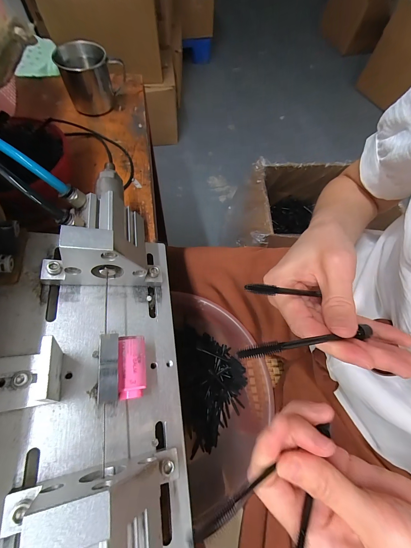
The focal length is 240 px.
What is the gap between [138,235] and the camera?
24.0 centimetres

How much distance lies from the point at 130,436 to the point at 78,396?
0.173ft

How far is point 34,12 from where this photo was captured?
1.102m

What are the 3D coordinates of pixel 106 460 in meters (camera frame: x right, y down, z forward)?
(-0.074, 0.140, 0.180)

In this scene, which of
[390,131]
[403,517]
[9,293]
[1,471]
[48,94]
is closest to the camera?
[403,517]

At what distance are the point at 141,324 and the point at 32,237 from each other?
13.6 centimetres

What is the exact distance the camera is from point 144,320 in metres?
0.240

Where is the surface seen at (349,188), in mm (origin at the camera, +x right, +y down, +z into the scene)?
(189, -112, 316)

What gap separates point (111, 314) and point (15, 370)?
0.263 ft

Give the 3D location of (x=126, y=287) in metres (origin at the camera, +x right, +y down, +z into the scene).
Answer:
(-0.082, 0.014, 0.248)

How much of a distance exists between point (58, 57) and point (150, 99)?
1.018 metres

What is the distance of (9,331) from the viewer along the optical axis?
194 millimetres

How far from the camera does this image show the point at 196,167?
4.608 ft

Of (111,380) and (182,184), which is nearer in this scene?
(111,380)

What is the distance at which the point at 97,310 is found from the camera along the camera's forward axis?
22.7cm

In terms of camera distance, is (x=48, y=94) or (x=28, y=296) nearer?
(x=28, y=296)

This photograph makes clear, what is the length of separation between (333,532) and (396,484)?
0.185 ft

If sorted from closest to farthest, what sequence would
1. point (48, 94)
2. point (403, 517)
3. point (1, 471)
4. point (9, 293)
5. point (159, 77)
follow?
point (403, 517) → point (1, 471) → point (9, 293) → point (48, 94) → point (159, 77)

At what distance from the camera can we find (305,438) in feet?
0.445

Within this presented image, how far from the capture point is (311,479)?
13.0 centimetres

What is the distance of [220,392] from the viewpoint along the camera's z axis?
44.7 cm

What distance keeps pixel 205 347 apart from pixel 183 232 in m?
0.822

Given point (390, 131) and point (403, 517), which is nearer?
point (403, 517)
